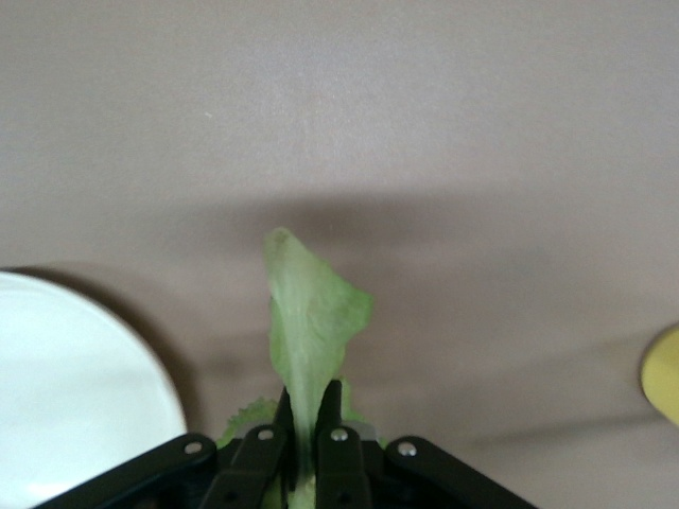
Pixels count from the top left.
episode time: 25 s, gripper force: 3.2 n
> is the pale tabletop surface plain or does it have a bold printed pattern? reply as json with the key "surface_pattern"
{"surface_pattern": "plain"}
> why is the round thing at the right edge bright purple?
it's actually yellow, not purple.
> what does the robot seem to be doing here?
picking up or moving a lettuce leaf
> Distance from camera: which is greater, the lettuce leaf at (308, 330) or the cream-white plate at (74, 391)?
The cream-white plate
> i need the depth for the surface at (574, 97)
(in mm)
About 213 millimetres
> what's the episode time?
25 s
